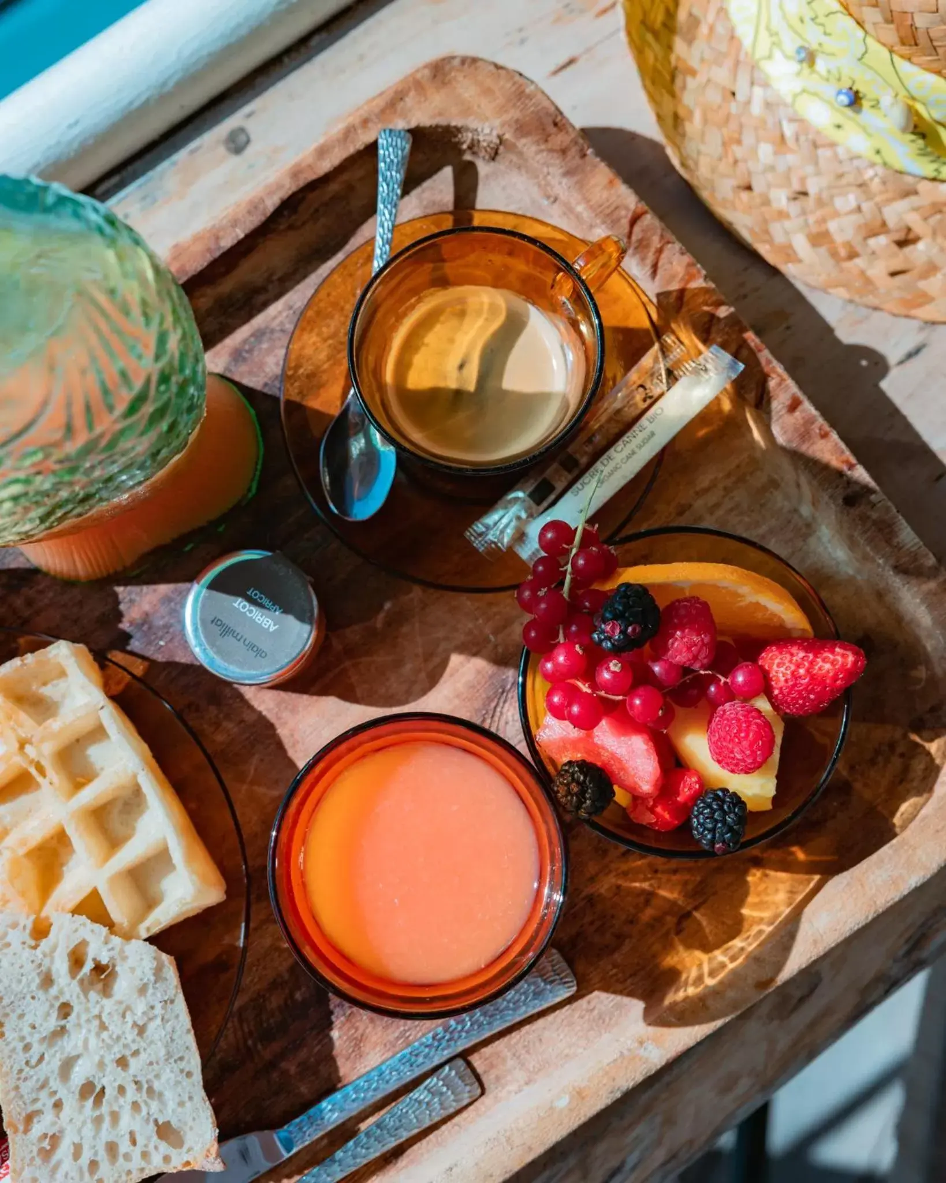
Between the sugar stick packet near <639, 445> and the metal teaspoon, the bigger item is the metal teaspoon.
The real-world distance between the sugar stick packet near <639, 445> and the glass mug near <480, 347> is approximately 63 millimetres.
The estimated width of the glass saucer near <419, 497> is 131 millimetres.
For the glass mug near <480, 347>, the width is 83 millimetres.
